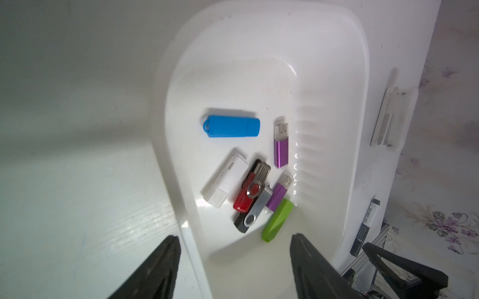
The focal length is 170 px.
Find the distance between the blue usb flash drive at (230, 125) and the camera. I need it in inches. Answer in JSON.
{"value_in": 5.8}

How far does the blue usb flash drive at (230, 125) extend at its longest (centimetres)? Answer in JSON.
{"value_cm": 5.5}

